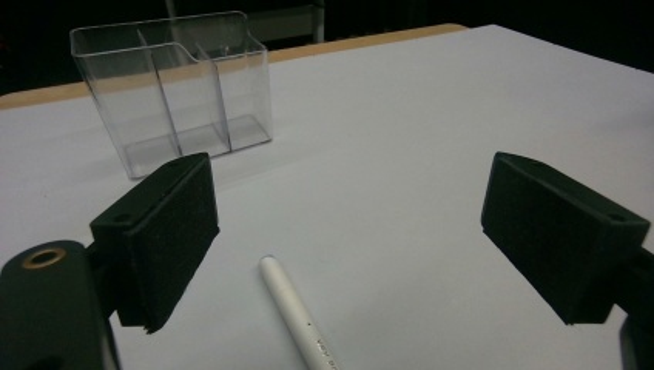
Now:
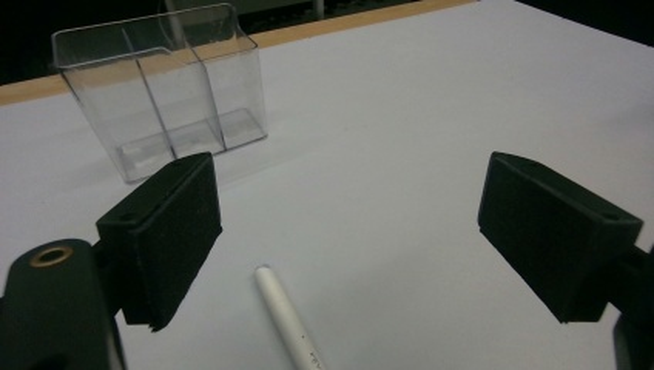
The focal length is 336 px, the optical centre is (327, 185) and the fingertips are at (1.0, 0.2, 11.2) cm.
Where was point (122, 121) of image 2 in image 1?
[133, 118]
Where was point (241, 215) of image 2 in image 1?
[245, 211]
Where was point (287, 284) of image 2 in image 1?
[292, 274]
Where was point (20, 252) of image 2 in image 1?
[13, 253]
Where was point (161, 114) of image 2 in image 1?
[170, 115]
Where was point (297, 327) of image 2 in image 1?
[302, 315]
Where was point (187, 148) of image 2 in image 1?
[193, 148]
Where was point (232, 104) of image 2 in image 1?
[238, 110]
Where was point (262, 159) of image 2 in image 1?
[267, 161]
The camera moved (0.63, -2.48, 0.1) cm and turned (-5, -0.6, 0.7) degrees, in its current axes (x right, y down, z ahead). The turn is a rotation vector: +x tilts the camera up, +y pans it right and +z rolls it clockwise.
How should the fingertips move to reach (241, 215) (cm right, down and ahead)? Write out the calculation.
Match in image 1: (245, 211)
Lens distortion: small
With the camera's turn undone = (245, 211) rotated by (5, 0.6, -0.7) degrees = (249, 183)
Disparity in y = 183 - 215 = -32 px
Pixels from centre = 183 - 185 = -2 px
Depth = (focal length * move down - pixels from centre * move ahead) / disparity = (336 * (-2.48) - (-2) * 0.1) / (-32) = (-833.28 - (-0.2)) / (-32) = -833.08 / (-32) = 26.0 cm
Right of the camera = (x - centre x) * depth / focal length = (241 - 327) * 26.0 / 336 = -6.7 cm
Down from the camera = (y - centre y) * depth / focal length = (215 - 185) * 26.0 / 336 = 2.3 cm
Offset = (right, down, depth) - fingertips = (-6.7, 2.3, 26.0) - (1.0, 0.2, 11.2) = (-7.7, 2.1, 14.8) cm
If I closed now, would that point be between the fingertips? no
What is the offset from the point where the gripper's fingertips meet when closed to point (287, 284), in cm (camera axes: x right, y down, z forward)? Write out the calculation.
Match in image 1: (292, 274)
Lens distortion: small
With the camera's turn undone = (292, 274) rotated by (5, 0.6, -0.7) degrees = (297, 244)
Disparity in y = 244 - 284 = -40 px
Pixels from centre = 244 - 185 = 59 px
Depth = (focal length * move down - pixels from centre * move ahead) / disparity = (336 * (-2.48) - 59 * 0.1) / (-40) = (-833.28 - 5.9) / (-40) = -839.18 / (-40) = 21.0 cm
Right of the camera = (x - centre x) * depth / focal length = (287 - 327) * 21.0 / 336 = -2.5 cm
Down from the camera = (y - centre y) * depth / focal length = (284 - 185) * 21.0 / 336 = 6.2 cm
Offset = (right, down, depth) - fingertips = (-2.5, 6.2, 21.0) - (1.0, 0.2, 11.2) = (-3.5, 6.0, 9.8) cm
If I closed now, would that point be between the fingertips? no
